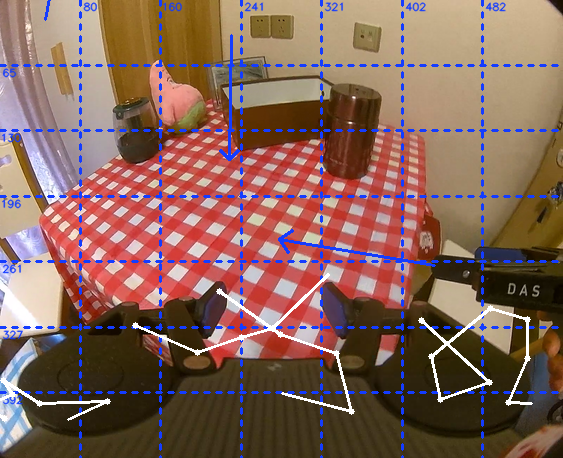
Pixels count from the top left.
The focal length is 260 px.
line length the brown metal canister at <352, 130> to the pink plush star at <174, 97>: 20 in
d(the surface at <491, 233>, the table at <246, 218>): 40 in
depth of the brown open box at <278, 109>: 24 in
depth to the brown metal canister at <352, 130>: 19 in
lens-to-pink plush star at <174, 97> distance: 25 in
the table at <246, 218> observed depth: 19 in
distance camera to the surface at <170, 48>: 26 in
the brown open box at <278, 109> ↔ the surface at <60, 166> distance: 51 in
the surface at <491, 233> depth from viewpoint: 33 in
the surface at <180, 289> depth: 14 in
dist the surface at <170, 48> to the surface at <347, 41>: 22 in
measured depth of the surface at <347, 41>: 27 in
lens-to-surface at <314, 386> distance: 2 in
